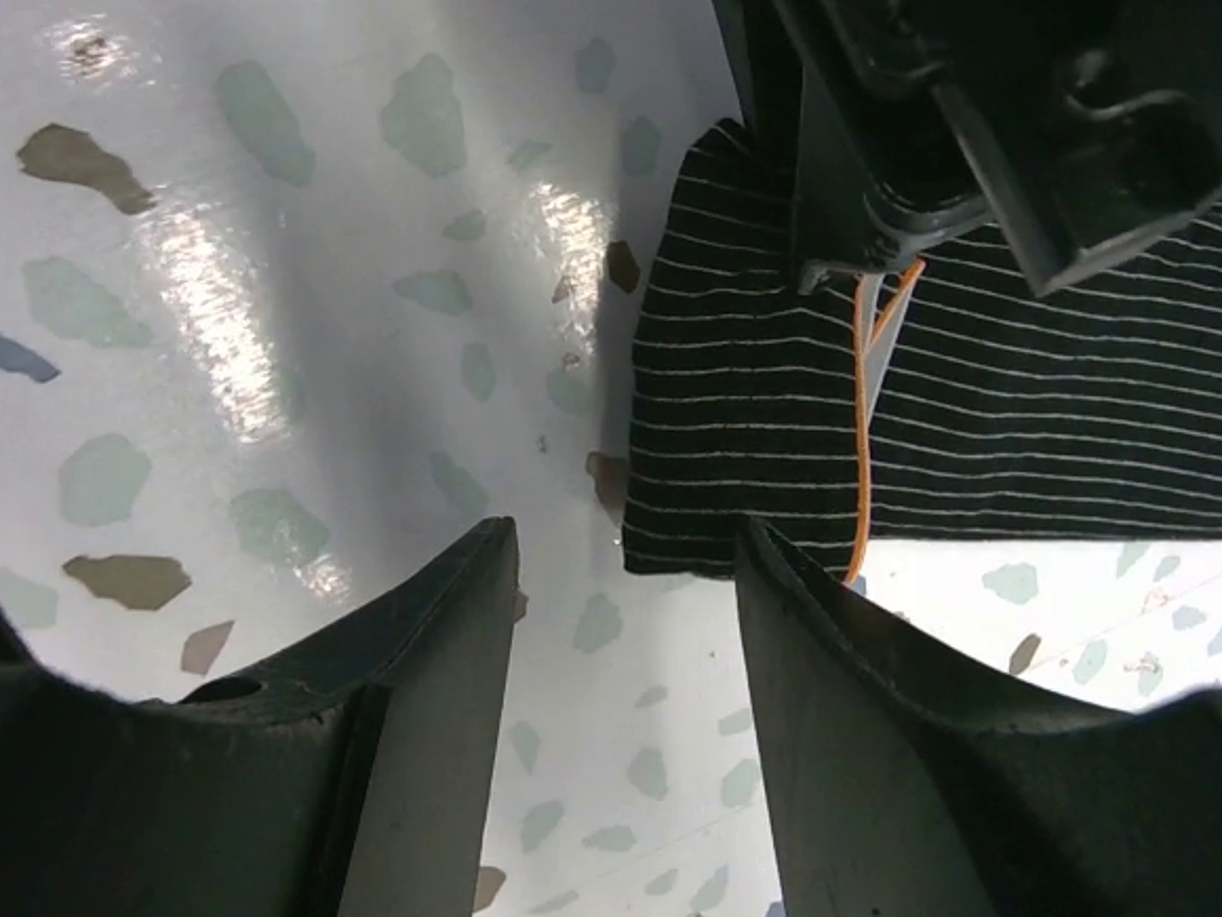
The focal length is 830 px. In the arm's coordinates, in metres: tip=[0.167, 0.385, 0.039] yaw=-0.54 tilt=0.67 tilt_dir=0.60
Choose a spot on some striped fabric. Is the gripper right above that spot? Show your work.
Striped fabric: at (1111, 410)
Going straight down, the gripper lands at: (580, 483)
Offset right in the image: about 0.128 m
Offset up in the image: about 0.010 m
Image right, in the arm's axes = (cos(yaw), sin(yaw)) = (cos(-0.54), sin(-0.54)) = (0.858, -0.514)
Image up, in the arm's axes = (-sin(yaw), cos(yaw)) = (0.514, 0.858)
Move = offset right * image right + offset up * image up = 0.128 * (0.858, -0.514) + 0.010 * (0.514, 0.858) = (0.115, -0.057) m
Target = tip + move = (0.167, 0.385) + (0.115, -0.057) = (0.282, 0.328) m
Length of the move = sqrt(0.115^2 + (-0.057)^2) = 0.128 m
Lined up (within 0.02 m)? 0.128 >= 0.02, so no
